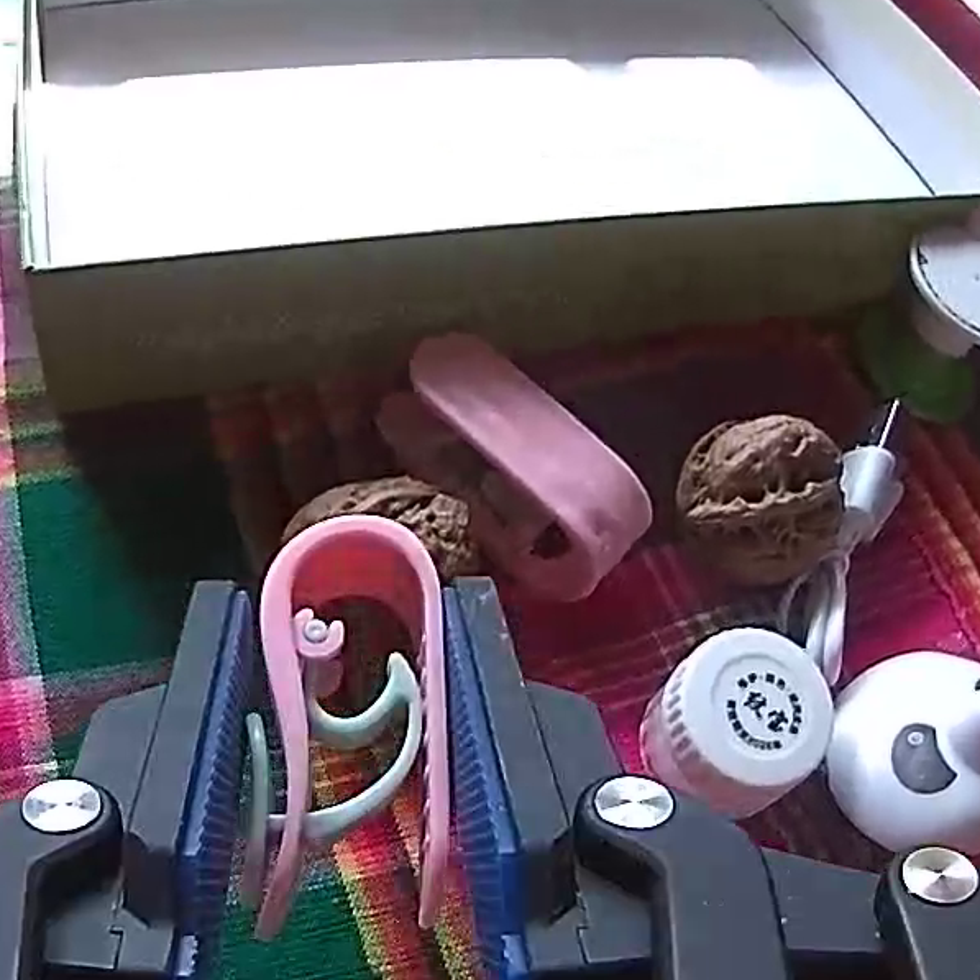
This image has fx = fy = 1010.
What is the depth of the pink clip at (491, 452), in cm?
16.2
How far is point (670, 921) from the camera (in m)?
0.06
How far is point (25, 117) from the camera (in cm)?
18.9
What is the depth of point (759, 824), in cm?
13.9
